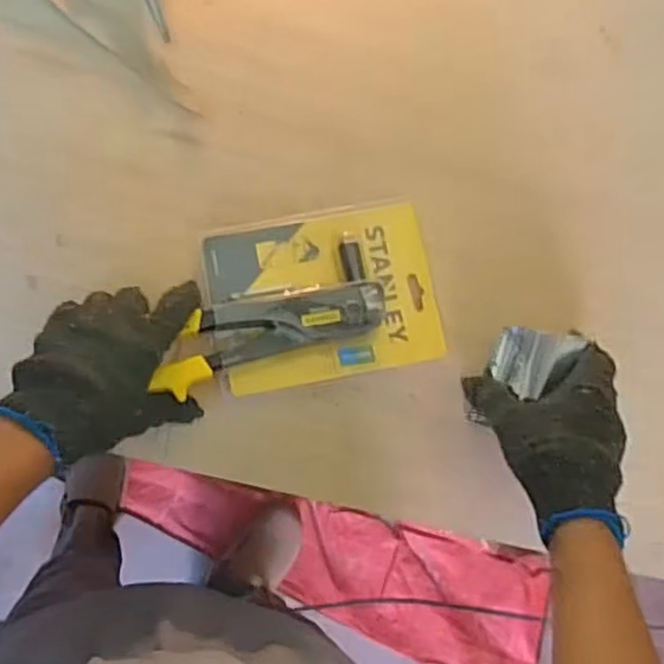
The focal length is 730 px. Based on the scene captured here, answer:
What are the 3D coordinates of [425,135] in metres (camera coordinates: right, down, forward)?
(0.076, -0.171, 0.645)

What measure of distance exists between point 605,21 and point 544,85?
8.6 centimetres

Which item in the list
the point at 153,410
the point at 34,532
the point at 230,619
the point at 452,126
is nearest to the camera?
the point at 153,410

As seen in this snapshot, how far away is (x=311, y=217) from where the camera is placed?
0.607 m

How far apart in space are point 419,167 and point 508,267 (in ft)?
0.374

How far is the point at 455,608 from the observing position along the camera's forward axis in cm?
131.9

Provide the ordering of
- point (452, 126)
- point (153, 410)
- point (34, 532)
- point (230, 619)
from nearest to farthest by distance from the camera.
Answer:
point (153, 410) < point (230, 619) < point (452, 126) < point (34, 532)

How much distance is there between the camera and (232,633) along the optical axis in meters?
0.563

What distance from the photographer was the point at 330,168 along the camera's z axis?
632 mm

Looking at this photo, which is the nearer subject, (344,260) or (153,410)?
(153,410)

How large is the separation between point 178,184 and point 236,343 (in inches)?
5.83

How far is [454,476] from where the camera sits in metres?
0.608

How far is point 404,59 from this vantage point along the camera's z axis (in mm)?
644

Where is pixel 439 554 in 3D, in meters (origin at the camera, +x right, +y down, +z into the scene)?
(0.189, 0.415, 1.395)

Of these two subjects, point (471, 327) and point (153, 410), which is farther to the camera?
point (471, 327)

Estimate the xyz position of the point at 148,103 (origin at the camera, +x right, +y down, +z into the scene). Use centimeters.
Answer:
(-15.5, -18.9, 58.5)

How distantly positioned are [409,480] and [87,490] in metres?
0.728

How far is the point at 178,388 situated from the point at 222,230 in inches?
5.66

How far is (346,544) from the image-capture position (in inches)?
51.61

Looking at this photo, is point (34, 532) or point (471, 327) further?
point (34, 532)

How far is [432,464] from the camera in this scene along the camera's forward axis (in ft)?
2.003

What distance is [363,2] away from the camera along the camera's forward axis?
64.2cm

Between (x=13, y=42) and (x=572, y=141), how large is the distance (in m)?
0.481
